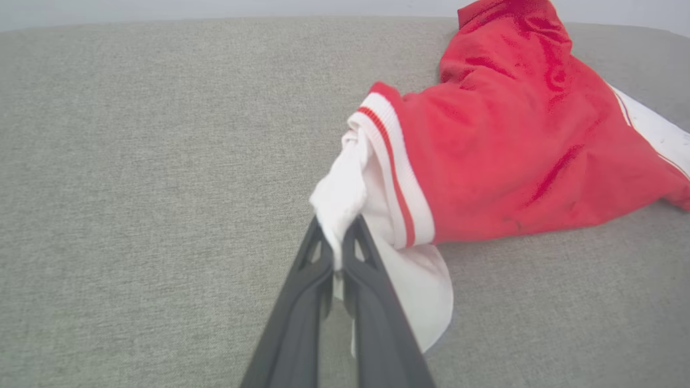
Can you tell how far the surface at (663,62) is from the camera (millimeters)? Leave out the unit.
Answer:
386
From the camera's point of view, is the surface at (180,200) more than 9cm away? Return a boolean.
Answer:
true
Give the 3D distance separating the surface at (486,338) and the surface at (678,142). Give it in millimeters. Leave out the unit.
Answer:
265
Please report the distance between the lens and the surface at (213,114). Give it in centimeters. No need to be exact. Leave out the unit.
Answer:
25
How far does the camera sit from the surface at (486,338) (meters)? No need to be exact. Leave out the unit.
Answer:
0.18
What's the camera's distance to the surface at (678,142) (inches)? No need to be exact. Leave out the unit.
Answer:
11
